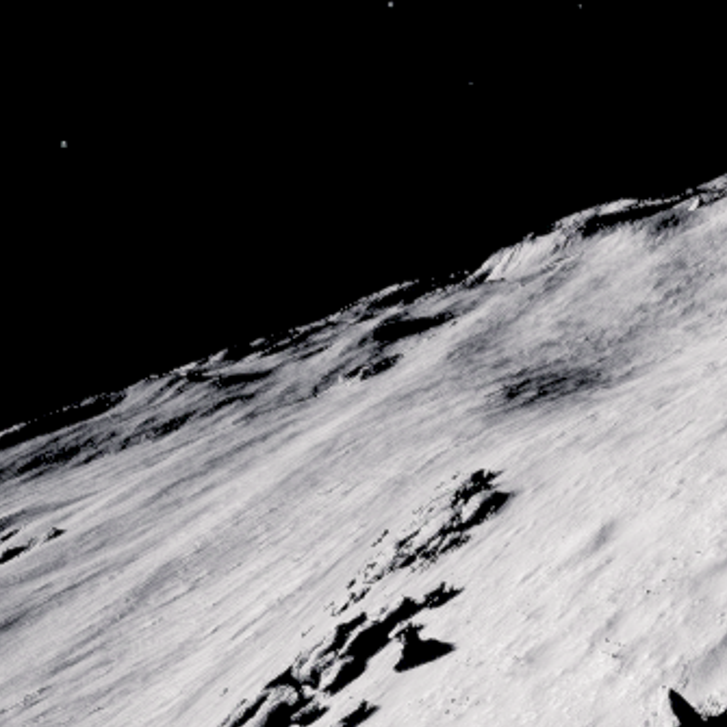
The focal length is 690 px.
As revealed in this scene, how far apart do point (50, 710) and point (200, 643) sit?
6583 mm

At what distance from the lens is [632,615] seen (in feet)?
25.7

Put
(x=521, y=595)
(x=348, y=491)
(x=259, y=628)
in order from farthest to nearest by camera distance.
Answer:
1. (x=348, y=491)
2. (x=259, y=628)
3. (x=521, y=595)

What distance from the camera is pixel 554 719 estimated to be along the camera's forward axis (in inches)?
262

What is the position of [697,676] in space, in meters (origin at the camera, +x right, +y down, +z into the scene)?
(2.95, 2.79, 5.86)

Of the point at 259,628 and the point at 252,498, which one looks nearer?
the point at 259,628

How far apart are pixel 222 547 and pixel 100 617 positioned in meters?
8.32

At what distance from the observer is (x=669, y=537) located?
9471mm

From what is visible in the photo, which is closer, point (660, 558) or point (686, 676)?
point (686, 676)

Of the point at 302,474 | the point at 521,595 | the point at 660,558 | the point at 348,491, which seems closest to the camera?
the point at 660,558

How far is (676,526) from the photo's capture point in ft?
31.9

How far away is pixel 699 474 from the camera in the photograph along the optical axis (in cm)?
1172

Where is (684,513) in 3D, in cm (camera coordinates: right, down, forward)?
(481, 229, 1009)

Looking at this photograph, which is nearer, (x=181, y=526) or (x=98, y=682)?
(x=98, y=682)

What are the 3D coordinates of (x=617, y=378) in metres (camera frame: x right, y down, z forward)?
(16.78, 1.25, 45.25)

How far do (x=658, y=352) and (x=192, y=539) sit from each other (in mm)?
38587

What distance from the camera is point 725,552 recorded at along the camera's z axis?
25.8ft

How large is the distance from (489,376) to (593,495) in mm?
59389

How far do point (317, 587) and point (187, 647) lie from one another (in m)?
7.03

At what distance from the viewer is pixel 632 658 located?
6854mm

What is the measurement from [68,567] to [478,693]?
69.8 m

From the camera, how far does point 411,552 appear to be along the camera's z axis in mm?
19470

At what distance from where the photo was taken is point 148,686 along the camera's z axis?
27.0 metres
